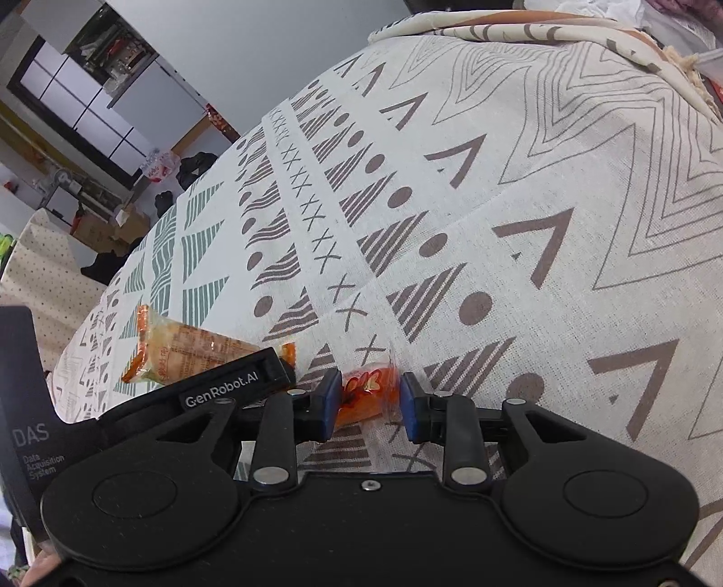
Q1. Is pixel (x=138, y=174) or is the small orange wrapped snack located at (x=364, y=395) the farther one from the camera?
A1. pixel (x=138, y=174)

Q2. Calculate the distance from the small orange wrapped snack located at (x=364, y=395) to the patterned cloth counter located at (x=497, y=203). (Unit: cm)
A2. about 12.2 cm

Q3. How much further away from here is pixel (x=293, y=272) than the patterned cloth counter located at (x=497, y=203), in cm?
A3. about 6.3 cm

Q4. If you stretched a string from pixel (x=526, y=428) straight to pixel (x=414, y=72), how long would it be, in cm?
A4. about 29.9 cm

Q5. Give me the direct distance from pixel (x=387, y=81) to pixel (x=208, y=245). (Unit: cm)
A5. about 24.4 cm

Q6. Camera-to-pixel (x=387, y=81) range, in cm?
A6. about 27.5 cm

